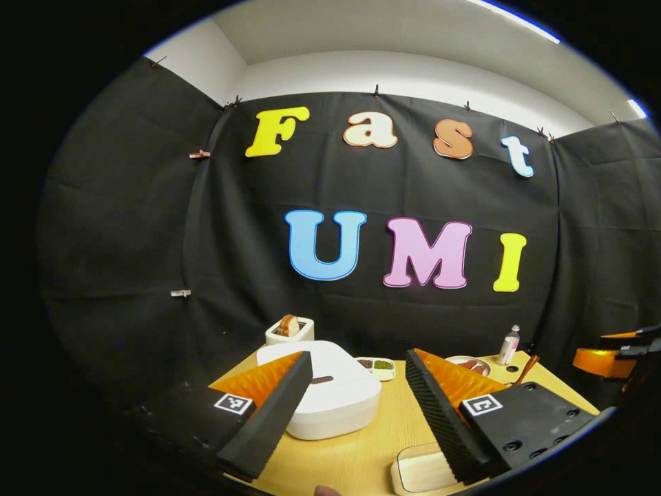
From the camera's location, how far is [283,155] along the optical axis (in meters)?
0.914

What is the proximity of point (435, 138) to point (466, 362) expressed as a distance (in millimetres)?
1098

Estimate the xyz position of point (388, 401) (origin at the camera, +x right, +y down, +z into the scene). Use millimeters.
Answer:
(152, 513, 478)

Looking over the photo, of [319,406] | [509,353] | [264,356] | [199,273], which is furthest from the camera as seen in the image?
[199,273]

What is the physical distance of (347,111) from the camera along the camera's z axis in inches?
34.81

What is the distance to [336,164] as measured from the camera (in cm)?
88.2

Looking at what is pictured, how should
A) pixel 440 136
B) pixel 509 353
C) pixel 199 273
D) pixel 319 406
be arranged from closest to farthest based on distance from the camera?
pixel 319 406, pixel 509 353, pixel 440 136, pixel 199 273

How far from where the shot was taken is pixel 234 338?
2.984ft

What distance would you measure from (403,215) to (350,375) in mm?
682

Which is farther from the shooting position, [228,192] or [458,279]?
[228,192]

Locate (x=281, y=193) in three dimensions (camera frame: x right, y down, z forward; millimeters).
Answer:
(-213, -266, 907)

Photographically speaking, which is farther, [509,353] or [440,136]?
[440,136]

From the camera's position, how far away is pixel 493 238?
0.744 meters

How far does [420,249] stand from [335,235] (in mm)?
344

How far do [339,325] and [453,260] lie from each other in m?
0.561

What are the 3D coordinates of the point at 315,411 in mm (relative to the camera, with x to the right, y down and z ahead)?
(-40, 324, 284)

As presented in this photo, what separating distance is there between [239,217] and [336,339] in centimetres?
73.6

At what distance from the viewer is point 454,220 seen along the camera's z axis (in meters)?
0.787

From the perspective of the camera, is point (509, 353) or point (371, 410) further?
point (509, 353)

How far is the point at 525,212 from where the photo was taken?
2.331 ft

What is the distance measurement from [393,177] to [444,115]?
1.665ft

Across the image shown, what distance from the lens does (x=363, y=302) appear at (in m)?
0.850

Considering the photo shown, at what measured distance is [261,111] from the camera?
944 millimetres
